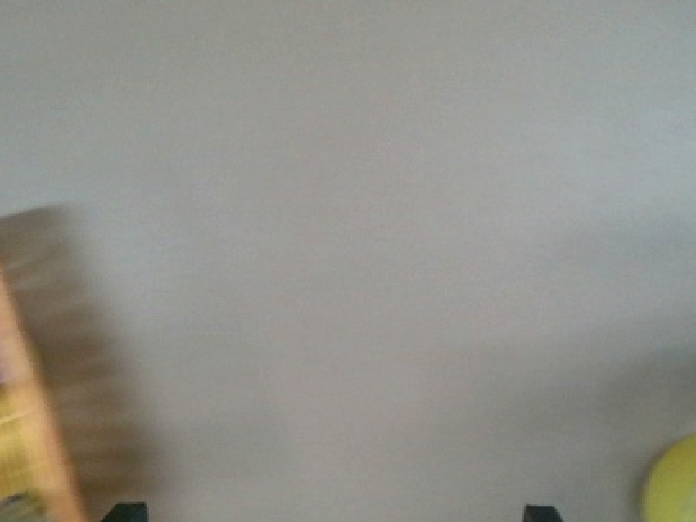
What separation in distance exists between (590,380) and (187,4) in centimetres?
37.7

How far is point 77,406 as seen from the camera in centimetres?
43.9

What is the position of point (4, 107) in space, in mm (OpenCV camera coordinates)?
(-231, -103, 442)

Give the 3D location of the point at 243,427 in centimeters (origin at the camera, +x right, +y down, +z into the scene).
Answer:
(-7.3, 11.7, 43.8)

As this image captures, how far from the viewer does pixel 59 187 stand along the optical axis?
440 mm

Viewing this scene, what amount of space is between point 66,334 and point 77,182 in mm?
104

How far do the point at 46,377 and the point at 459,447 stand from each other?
0.290 meters

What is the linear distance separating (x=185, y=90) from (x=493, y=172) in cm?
21.6

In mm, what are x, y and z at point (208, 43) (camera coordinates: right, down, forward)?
(-93, -145, 440)

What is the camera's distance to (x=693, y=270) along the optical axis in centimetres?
43.1

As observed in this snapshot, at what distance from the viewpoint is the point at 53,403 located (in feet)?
1.440

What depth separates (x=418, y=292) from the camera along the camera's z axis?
436 mm

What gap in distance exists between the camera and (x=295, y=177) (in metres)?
0.438

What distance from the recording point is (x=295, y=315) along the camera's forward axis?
43.8 centimetres

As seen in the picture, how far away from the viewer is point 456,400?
43.5cm

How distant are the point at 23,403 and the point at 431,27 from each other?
350 mm

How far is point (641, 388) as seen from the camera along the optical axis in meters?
0.432

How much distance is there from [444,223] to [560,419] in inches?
6.32
